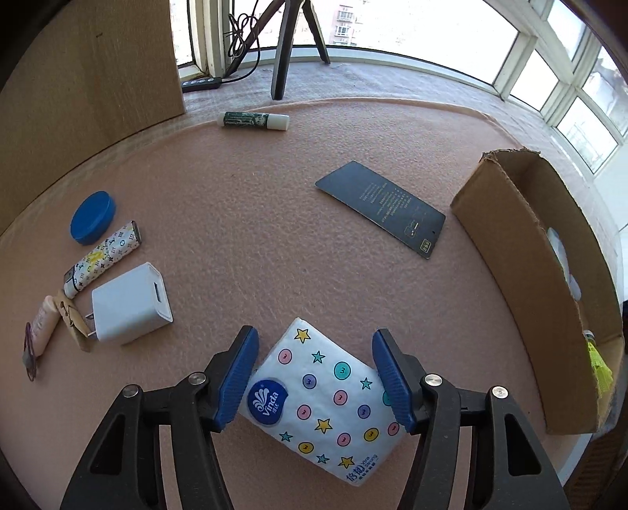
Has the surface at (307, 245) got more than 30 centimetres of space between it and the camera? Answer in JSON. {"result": false}
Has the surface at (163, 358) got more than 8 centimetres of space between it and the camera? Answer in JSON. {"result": true}
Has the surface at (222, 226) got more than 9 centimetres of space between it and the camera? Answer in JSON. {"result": true}
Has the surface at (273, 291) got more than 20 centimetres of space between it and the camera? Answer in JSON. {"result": false}
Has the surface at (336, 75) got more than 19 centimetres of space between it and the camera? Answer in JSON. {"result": true}
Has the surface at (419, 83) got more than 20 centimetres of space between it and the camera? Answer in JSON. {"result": true}
